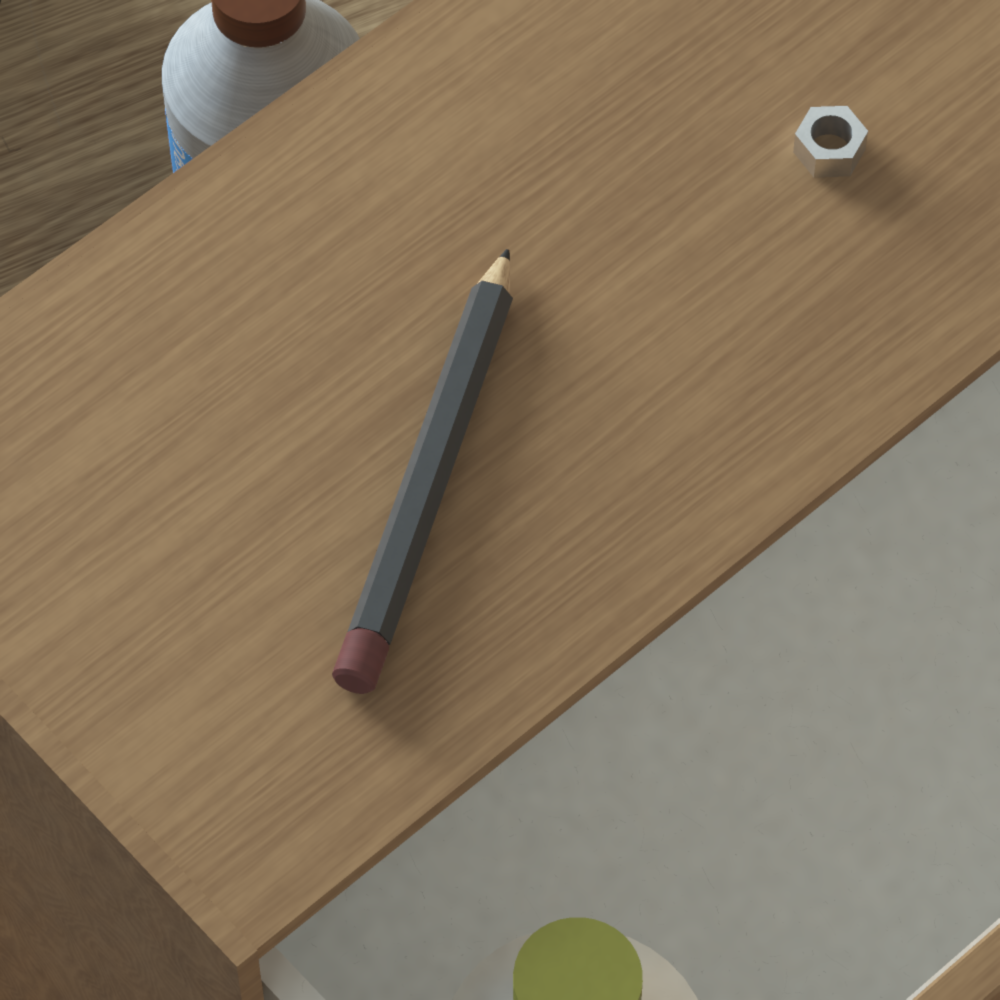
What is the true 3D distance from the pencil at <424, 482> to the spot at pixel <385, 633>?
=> Approx. 1.6 inches
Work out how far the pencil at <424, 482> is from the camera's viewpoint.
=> Approx. 38.8 inches
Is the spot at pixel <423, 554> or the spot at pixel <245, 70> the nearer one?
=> The spot at pixel <423, 554>
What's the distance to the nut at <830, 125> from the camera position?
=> Approx. 41.1 inches
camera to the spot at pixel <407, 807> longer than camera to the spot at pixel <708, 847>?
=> No
